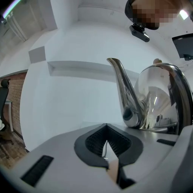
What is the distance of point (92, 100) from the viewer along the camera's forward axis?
2.513 feet

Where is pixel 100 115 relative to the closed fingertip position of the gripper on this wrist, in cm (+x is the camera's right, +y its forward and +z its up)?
(2.8, 64.5, -20.6)

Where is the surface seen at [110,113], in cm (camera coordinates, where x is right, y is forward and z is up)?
(19.9, 76.0, -23.7)

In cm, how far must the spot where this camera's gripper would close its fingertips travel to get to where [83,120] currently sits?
71.2

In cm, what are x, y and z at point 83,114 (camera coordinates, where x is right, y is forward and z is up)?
(-18.0, 74.2, -23.6)

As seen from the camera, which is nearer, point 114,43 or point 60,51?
point 60,51

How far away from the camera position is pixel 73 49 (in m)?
0.67

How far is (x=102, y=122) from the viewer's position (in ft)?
2.44

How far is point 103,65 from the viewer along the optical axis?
68.5 cm

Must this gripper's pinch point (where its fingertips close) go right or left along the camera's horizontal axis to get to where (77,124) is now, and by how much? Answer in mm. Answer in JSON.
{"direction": "left", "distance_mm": 292}

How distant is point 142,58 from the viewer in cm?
74.4

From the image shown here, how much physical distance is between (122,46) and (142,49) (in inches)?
22.88

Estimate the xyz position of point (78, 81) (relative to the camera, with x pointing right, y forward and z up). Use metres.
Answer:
(-0.252, 0.782, 0.206)

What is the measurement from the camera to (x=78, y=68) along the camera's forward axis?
795mm

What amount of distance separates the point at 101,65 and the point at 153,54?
1.53 metres

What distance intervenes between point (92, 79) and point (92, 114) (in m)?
0.48

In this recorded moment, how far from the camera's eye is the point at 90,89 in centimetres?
78.0

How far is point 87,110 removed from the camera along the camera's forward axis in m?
0.75

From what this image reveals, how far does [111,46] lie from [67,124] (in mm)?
1349

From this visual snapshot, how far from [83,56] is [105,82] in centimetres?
46.2

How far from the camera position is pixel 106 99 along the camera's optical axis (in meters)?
0.78

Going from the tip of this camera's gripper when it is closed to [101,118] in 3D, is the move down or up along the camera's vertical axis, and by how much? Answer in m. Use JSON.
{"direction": "down", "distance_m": 0.244}

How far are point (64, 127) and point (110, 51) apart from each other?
4.205ft

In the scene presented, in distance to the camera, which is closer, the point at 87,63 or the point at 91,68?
the point at 87,63
